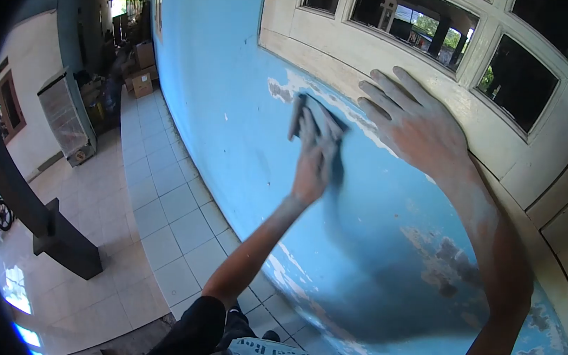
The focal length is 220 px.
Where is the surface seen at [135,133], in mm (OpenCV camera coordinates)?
(-2010, -562, 2346)

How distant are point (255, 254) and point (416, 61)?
14.79 inches

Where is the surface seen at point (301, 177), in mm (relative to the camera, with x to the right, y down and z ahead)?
(30, 0, 369)

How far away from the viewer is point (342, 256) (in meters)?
0.495

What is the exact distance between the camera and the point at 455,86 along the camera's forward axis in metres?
0.164

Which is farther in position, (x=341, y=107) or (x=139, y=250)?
(x=139, y=250)

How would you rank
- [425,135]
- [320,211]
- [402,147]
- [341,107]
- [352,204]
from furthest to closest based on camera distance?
[320,211], [352,204], [341,107], [402,147], [425,135]

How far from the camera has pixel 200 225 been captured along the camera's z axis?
1639 mm

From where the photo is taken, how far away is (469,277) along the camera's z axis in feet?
0.706

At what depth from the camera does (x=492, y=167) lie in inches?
6.20

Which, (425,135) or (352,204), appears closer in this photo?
(425,135)

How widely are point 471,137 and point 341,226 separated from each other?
1.078 ft

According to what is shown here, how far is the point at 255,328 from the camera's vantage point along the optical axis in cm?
113.6

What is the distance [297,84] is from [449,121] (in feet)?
0.911

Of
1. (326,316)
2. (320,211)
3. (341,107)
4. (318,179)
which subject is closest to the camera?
(341,107)

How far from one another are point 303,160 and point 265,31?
289 mm

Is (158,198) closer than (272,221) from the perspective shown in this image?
No

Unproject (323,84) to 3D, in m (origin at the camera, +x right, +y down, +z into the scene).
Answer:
(0.062, -0.152, 0.327)

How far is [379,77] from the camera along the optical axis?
228 mm

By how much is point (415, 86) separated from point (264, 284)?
154.9 centimetres

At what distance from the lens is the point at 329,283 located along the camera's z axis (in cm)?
63.9

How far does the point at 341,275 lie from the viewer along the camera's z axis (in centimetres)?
54.7

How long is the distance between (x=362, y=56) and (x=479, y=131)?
179 mm
